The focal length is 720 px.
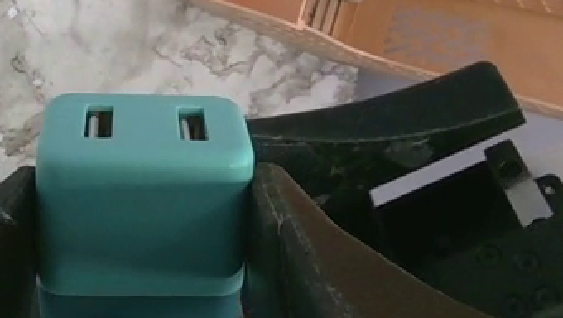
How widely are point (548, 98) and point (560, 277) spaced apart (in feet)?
1.492

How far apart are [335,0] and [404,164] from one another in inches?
19.18

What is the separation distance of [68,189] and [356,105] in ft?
0.358

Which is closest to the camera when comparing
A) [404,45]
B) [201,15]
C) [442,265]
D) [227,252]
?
[227,252]

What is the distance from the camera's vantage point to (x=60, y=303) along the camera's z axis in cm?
14.4

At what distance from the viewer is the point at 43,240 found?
5.27 inches

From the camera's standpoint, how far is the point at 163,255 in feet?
0.456

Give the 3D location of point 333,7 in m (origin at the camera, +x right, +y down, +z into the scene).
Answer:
(0.047, -0.143, 0.677)

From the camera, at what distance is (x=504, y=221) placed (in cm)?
21.8

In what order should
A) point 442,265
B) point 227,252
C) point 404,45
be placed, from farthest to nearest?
point 404,45, point 442,265, point 227,252

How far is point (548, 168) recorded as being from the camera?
22.2 centimetres

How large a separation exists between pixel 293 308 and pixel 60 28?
1.074ft

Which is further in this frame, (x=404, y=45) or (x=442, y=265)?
(x=404, y=45)

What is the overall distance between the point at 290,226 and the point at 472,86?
13.2 cm

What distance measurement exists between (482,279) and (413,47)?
488 millimetres

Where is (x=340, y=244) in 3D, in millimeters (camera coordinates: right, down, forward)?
(8, 12, 103)

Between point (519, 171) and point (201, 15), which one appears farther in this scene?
point (201, 15)

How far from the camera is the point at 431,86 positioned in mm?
224

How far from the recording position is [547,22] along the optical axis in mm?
625

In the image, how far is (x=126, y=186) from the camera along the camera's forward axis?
0.426ft

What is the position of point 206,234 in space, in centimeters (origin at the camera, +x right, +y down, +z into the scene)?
(-1.5, 1.4, 13.8)

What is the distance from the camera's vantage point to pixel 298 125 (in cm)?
20.2
